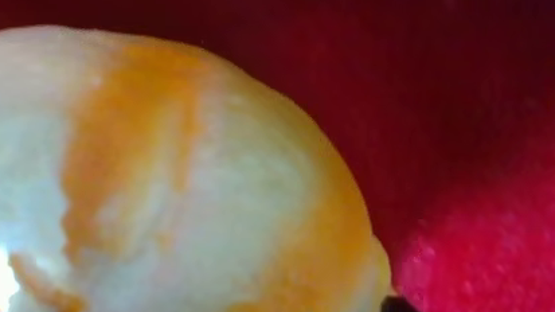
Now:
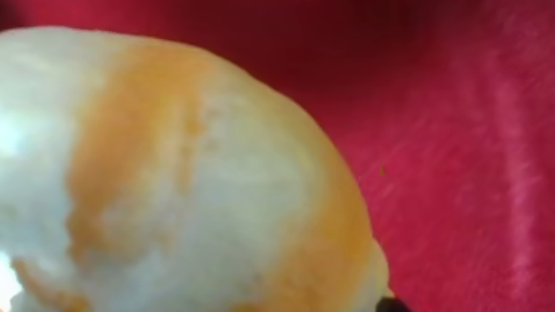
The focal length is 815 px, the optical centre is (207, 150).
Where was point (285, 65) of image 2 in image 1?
out of view
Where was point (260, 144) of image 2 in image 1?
moved
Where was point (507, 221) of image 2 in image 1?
out of view
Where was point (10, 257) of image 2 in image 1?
moved
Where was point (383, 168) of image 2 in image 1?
hidden
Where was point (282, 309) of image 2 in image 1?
moved
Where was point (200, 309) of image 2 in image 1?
moved
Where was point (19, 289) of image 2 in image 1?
moved
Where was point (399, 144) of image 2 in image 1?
hidden
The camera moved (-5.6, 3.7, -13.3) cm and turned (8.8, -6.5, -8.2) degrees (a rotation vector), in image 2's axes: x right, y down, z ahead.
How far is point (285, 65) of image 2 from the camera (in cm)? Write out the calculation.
Match in image 1: out of view, so can't triangulate
Estimated depth ≈ 26.4 cm
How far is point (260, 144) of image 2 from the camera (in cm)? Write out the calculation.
Match in image 1: it moved, so can't triangulate
Estimated depth ≈ 9.7 cm
